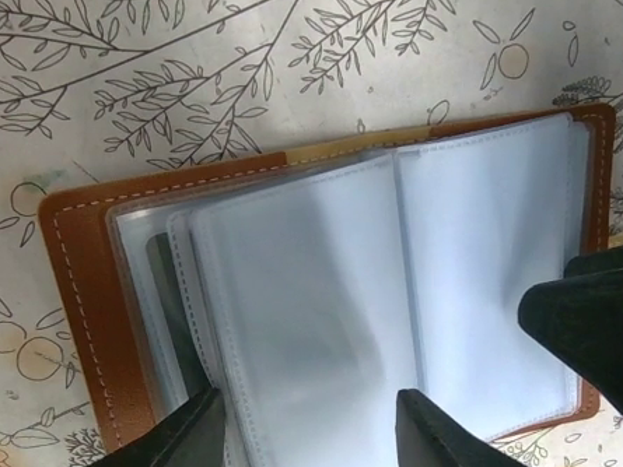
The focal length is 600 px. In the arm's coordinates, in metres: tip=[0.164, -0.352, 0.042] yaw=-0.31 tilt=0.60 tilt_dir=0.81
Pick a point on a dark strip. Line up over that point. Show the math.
Dark strip: at (179, 312)
Spot straight below the gripper: (300, 373)
Error right in the picture ≈ -0.029 m
Error up in the picture ≈ 0.018 m
Picture right, in the arm's axes = (cos(yaw), sin(yaw)) = (cos(-0.31), sin(-0.31)) = (0.952, -0.305)
Picture up, in the arm's axes = (-sin(yaw), cos(yaw)) = (0.305, 0.952)
Move = error right × picture right + error up × picture up = -0.029 × (0.952, -0.305) + 0.018 × (0.305, 0.952) = (-0.022, 0.026) m
Goal = tip + move = (0.164, -0.352) + (-0.022, 0.026) = (0.142, -0.326) m
Distance to move = √((-0.022)² + 0.026²) = 0.034 m
Lined up already (within 0.02 m)? 0.034 ≥ 0.02, so no
